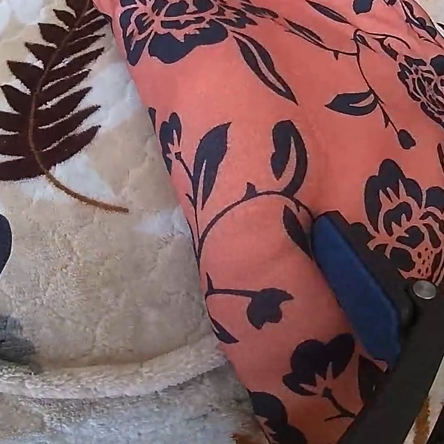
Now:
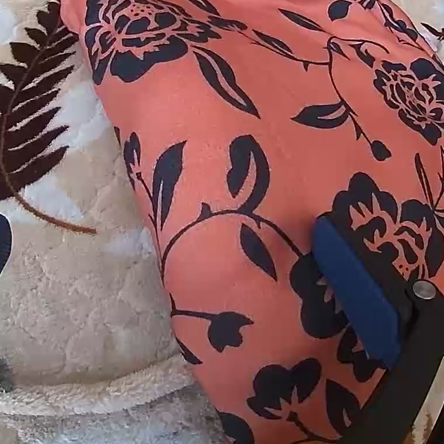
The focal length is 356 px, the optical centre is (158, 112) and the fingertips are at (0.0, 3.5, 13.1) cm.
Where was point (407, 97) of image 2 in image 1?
[427, 91]
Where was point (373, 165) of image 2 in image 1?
[400, 153]
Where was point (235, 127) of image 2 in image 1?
[277, 112]
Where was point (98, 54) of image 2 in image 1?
[134, 35]
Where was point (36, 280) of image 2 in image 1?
[66, 259]
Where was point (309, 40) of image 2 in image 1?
[337, 31]
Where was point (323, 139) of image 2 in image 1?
[355, 126]
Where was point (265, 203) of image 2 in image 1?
[304, 186]
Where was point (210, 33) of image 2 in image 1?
[246, 20]
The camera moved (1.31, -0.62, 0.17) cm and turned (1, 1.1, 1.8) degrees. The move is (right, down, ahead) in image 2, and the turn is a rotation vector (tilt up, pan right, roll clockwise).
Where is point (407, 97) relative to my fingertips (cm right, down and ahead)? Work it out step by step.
Match in image 1: (427, 91)
Lens distortion: too large to triangulate
Depth by eye ≈ 17.0 cm
Right of the camera ≈ 14.4 cm
Down from the camera ≈ -0.9 cm
From the fingertips = (right, down, depth) - fingertips = (14.4, -0.9, 17.0) - (0.0, 3.5, 13.1) = (14.4, -4.4, 3.9) cm
Between the fingers? no
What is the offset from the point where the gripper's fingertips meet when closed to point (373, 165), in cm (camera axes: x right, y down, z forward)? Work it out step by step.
Match in image 1: (400, 153)
Lens distortion: too large to triangulate
Depth by eye ≈ 12.8 cm
Right of the camera ≈ 9.0 cm
Down from the camera ≈ 2.2 cm
From the fingertips = (right, down, depth) - fingertips = (9.0, 2.2, 12.8) - (0.0, 3.5, 13.1) = (9.0, -1.3, -0.3) cm
Between the fingers? no
